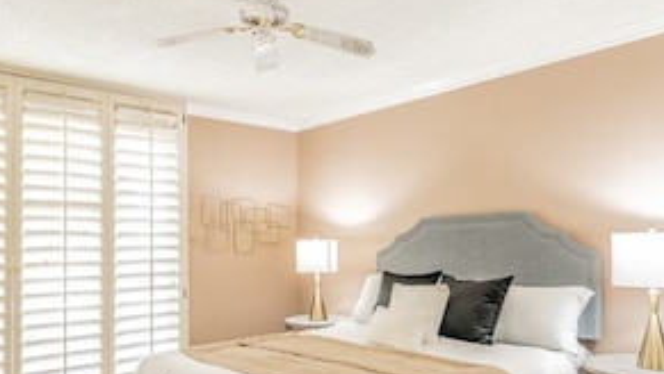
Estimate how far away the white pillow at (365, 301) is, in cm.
401.6
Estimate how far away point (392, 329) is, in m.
3.144
